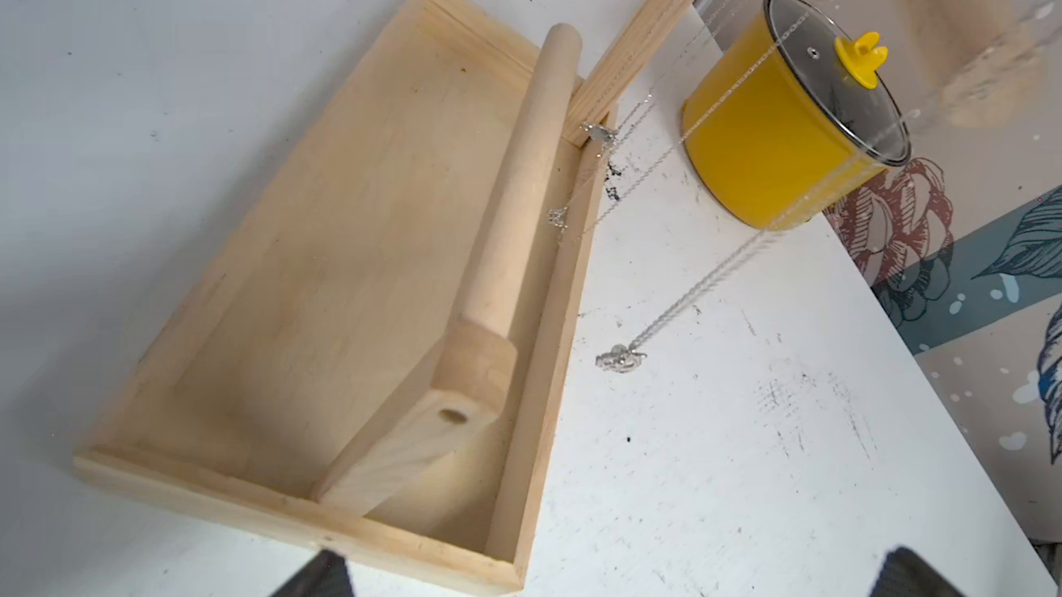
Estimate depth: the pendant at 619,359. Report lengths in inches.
about 13.4 in

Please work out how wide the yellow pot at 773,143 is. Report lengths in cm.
about 15.2 cm

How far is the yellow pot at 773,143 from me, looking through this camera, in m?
about 0.426 m

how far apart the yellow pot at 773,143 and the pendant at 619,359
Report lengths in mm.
about 207 mm

